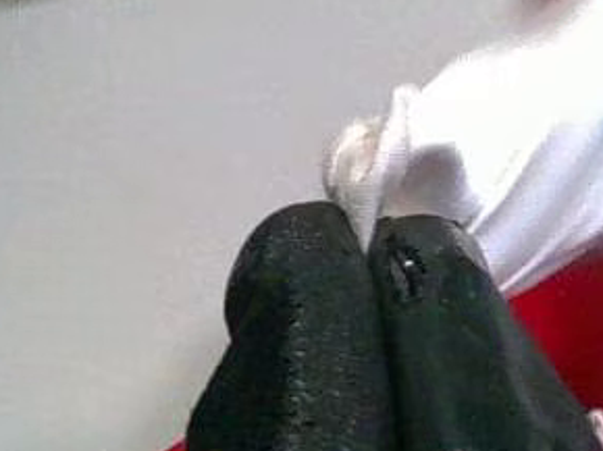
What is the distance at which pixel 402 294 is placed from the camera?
0.074 meters

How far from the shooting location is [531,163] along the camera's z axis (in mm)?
107

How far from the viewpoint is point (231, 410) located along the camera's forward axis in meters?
0.065

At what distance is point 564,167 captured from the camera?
4.33 inches

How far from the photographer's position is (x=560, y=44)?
0.389 feet

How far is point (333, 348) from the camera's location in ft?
0.220

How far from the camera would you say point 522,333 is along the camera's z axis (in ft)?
0.235

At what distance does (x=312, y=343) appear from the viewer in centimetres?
6.7

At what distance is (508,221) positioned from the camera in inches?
4.22

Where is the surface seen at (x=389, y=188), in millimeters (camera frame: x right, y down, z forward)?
(10, -4, 96)
